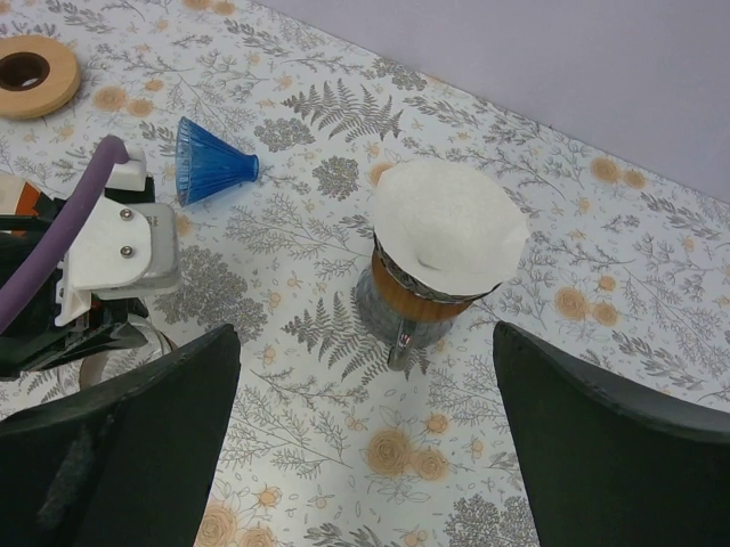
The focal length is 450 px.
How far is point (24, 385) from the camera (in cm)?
42.4
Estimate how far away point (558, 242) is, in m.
0.538
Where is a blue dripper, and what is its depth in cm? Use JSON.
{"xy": [209, 165], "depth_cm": 46.9}
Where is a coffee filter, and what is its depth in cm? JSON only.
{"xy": [449, 227], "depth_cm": 32.7}
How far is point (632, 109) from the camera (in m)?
0.533
